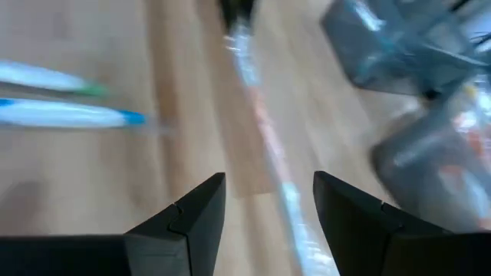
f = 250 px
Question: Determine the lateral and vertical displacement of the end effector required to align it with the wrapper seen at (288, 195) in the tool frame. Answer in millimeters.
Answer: It's 18 mm right and 51 mm down.

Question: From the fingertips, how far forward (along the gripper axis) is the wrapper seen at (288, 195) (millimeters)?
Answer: 66 mm or so.

